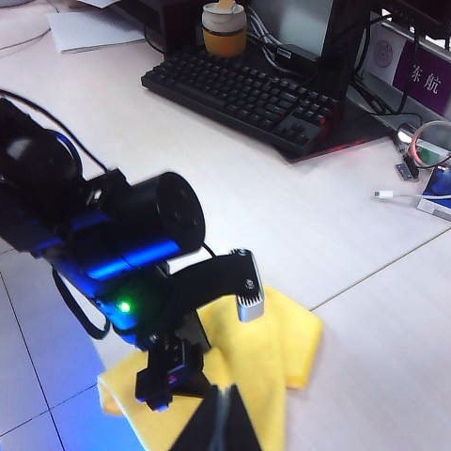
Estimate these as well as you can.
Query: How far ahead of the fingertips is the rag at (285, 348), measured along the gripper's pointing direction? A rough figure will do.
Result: 25 cm
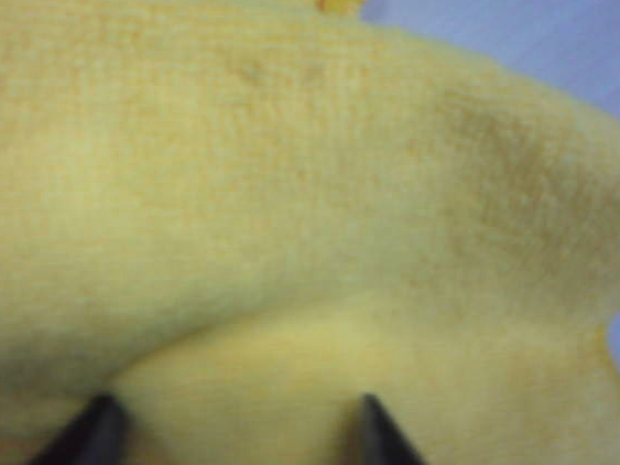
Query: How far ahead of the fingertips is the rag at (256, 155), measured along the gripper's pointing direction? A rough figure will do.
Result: 3 cm
